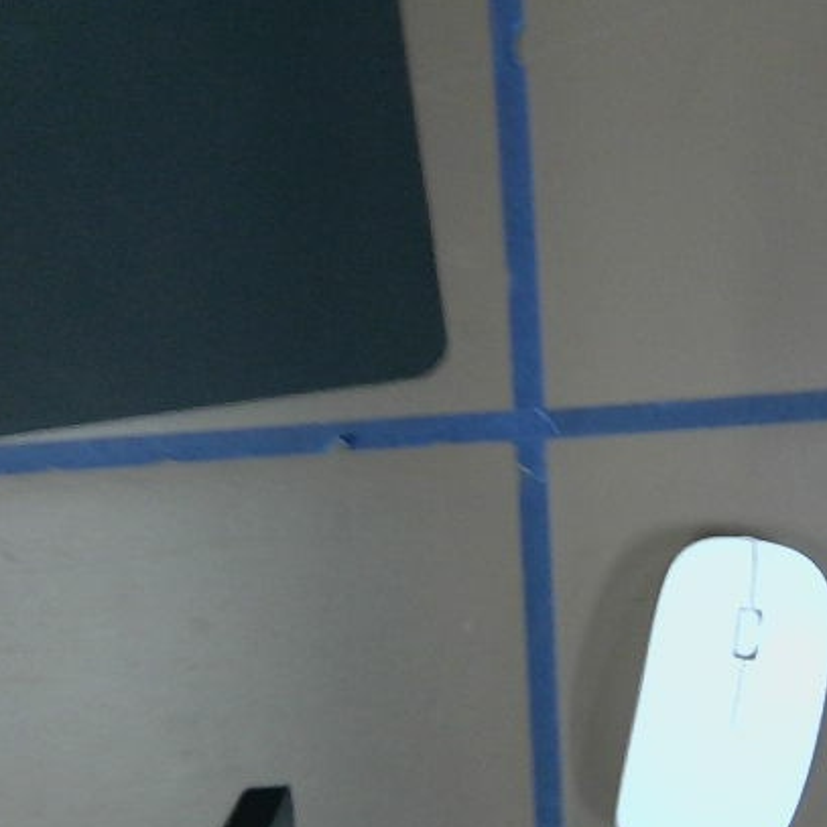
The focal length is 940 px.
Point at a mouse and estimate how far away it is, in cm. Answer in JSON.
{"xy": [742, 624], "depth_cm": 30.0}
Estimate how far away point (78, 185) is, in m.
0.281
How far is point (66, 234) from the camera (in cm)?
28.4
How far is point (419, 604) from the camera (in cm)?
30.9
